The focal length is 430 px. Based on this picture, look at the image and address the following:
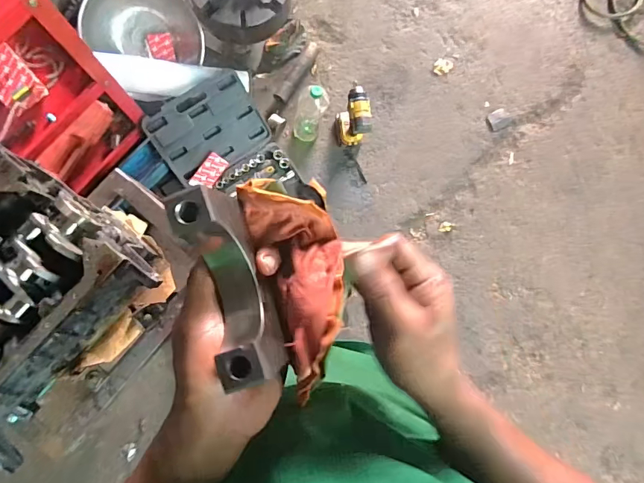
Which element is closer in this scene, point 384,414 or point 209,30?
point 384,414

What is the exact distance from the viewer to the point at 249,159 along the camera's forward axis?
1414 mm

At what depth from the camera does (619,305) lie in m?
1.587

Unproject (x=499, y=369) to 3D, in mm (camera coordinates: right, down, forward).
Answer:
(631, 455, 1527)

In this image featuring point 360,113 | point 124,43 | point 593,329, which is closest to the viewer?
point 360,113

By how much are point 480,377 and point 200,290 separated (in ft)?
4.813

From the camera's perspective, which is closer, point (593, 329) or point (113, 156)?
point (113, 156)

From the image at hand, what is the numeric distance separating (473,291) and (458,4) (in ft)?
3.578

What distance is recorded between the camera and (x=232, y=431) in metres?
0.269

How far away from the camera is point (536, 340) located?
153.8 centimetres

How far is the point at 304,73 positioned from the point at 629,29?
4.368 feet

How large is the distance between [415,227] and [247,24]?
0.849 meters

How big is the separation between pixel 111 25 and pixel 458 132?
121.9 centimetres

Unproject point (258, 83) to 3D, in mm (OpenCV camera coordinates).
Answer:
(-228, -564, 1532)

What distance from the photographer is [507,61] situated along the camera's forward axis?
5.305 feet

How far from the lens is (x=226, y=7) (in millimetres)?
1255

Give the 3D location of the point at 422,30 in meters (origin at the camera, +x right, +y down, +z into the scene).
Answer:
(0.378, -0.791, 1.604)

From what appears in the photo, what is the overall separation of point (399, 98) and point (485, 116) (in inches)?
13.20

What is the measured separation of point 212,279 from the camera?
0.913ft

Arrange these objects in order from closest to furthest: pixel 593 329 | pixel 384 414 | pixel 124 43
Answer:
1. pixel 384 414
2. pixel 124 43
3. pixel 593 329

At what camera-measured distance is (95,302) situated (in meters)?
0.797

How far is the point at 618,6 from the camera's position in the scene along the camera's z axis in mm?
1689

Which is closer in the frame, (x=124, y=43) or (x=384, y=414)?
(x=384, y=414)
